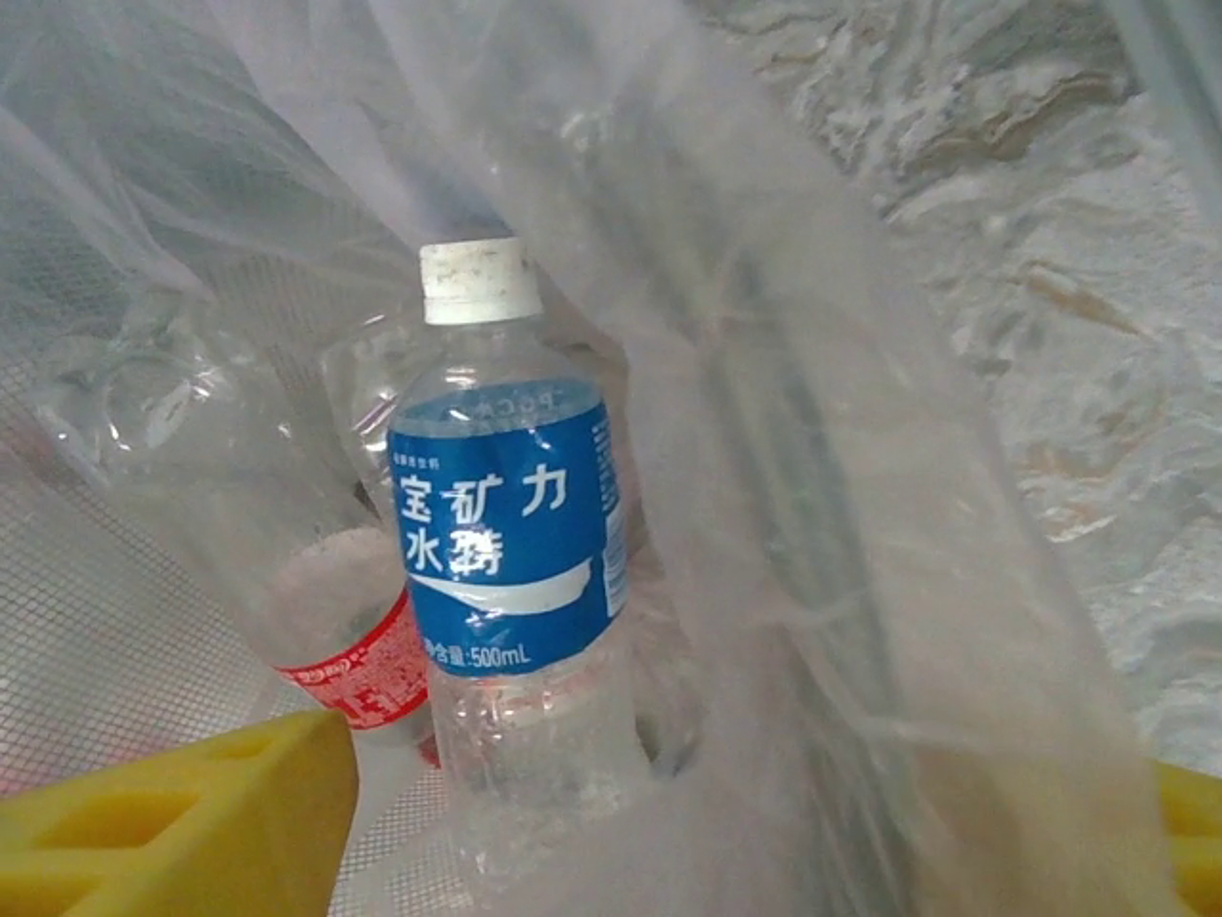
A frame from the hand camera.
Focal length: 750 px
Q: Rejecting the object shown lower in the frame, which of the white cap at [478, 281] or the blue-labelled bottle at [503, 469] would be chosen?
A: The white cap.
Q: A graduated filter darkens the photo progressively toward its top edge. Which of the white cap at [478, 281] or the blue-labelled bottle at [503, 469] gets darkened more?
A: The white cap.
